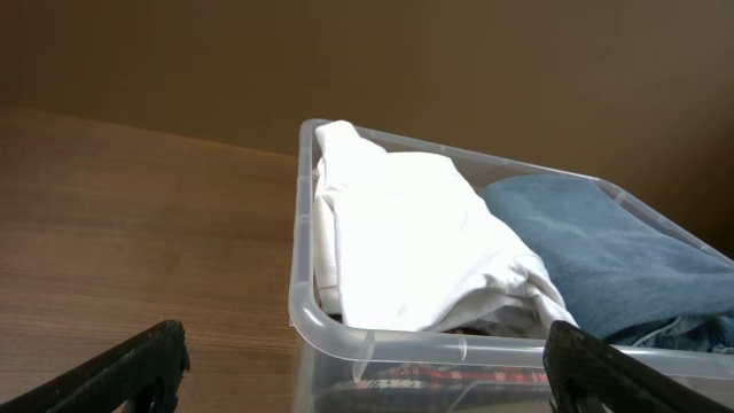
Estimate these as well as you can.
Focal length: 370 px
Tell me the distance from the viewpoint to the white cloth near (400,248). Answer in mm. 233
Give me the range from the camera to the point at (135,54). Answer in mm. 504
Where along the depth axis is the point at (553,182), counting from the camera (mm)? 403
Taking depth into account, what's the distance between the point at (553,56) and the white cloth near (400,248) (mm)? 501
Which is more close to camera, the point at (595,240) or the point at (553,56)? point at (595,240)
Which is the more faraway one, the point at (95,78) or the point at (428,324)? point at (95,78)
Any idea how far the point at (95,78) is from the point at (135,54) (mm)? 70
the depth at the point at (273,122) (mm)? 576
